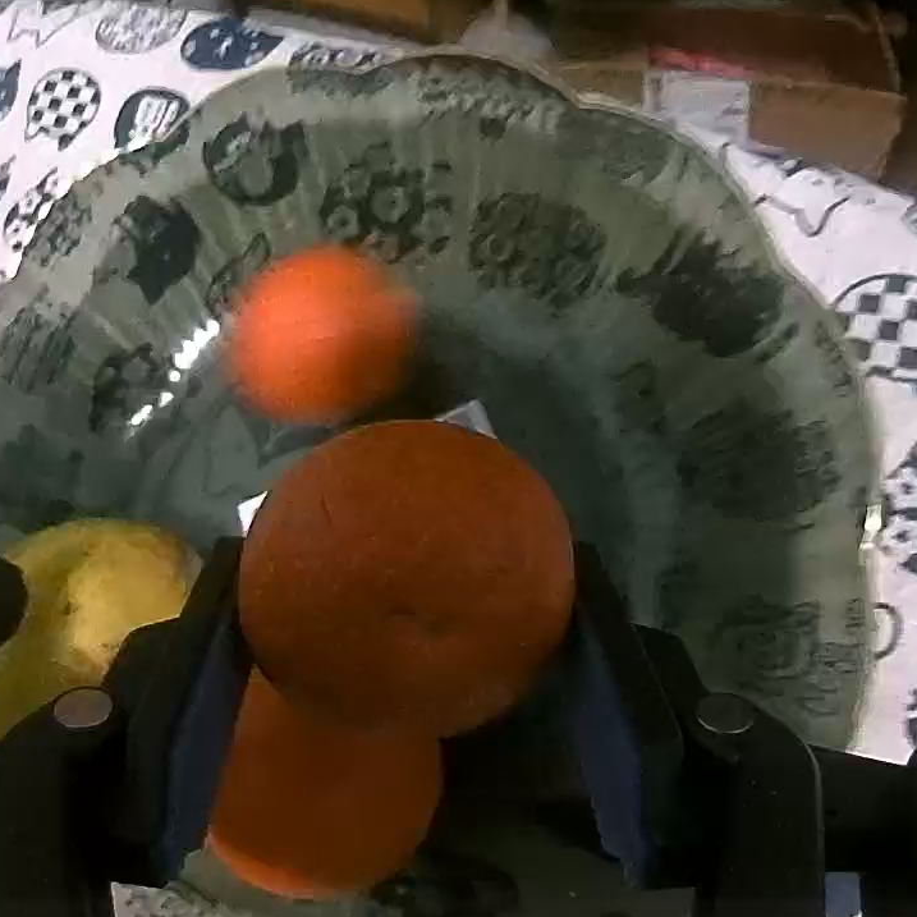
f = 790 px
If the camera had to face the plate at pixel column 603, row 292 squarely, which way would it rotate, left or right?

right

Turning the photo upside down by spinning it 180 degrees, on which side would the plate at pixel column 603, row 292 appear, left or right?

left

